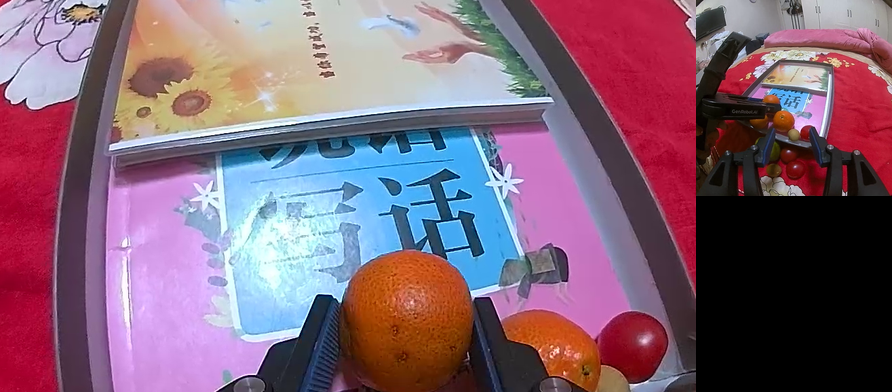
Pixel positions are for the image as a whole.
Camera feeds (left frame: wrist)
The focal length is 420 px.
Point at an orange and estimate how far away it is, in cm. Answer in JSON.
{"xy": [407, 320], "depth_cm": 9.8}
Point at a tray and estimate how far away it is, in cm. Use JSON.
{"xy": [83, 170], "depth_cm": 11.7}
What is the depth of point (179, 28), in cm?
17.0
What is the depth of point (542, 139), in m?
0.208
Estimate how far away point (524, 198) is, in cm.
18.6
